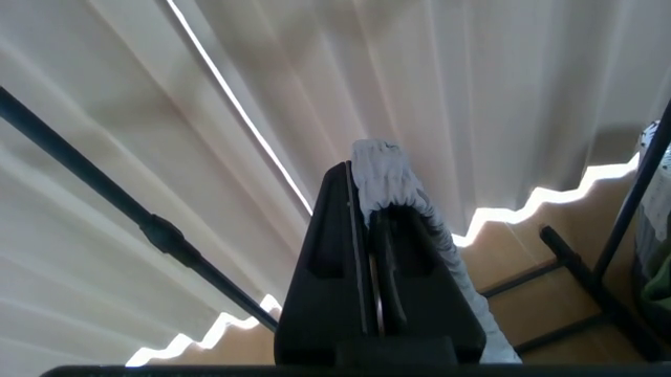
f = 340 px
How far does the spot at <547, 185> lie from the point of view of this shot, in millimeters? 1057 millimeters.
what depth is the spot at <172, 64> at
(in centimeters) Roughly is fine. 57 centimeters.
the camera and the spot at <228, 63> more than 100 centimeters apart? No.
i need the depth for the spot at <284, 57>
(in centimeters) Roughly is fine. 61 centimeters.
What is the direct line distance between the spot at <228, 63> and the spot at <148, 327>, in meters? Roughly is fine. 1.00 meters.
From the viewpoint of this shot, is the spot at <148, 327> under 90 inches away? Yes.
